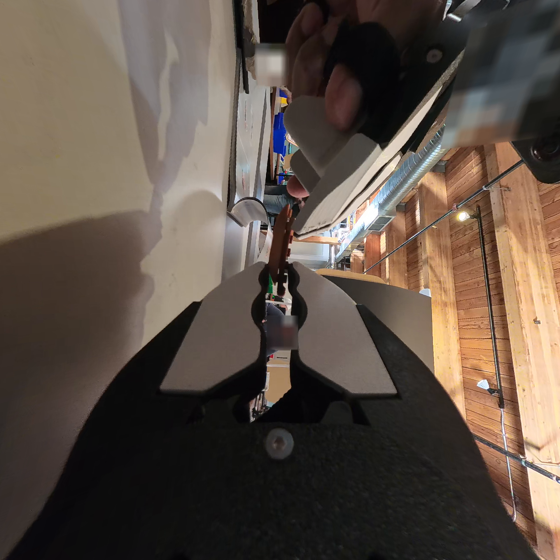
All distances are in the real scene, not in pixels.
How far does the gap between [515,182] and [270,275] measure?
136.17 inches

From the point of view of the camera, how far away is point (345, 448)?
0.049 meters

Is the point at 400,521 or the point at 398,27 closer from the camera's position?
the point at 400,521

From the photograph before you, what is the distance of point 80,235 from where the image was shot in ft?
0.289

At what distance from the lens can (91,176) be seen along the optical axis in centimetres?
9.1

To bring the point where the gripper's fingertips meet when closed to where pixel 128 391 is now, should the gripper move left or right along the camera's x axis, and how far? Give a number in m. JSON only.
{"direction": "left", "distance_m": 0.040}

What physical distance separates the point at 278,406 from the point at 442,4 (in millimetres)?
201

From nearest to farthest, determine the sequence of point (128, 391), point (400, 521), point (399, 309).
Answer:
1. point (400, 521)
2. point (128, 391)
3. point (399, 309)

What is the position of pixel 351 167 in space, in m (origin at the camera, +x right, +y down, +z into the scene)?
(0.034, -0.054, 0.113)

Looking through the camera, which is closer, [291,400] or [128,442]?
[128,442]

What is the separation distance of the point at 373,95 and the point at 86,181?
128 mm

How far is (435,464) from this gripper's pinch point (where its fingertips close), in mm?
111

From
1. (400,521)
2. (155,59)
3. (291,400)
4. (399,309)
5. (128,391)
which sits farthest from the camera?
(399,309)

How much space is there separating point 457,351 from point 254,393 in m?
4.120

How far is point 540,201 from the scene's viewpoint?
2.357 metres

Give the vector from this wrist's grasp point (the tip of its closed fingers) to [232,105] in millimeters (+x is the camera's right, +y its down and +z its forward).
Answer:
(-57, -203, 140)

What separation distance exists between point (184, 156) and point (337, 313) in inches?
6.16

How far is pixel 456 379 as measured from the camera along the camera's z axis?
3.158m

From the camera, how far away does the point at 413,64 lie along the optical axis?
3.92 inches

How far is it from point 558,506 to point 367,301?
9.076 ft

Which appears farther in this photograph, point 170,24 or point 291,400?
point 170,24

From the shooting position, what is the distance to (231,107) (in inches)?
11.05

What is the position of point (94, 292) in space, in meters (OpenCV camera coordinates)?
(-0.077, 0.005, 0.097)

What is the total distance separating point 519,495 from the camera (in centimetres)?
234.7

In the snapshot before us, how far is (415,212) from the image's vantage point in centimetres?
463.9

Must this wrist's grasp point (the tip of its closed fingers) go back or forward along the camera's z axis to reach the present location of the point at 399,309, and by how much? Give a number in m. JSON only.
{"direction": "forward", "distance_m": 0.507}

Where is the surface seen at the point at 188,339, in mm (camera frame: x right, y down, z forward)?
(-30, 20, 78)
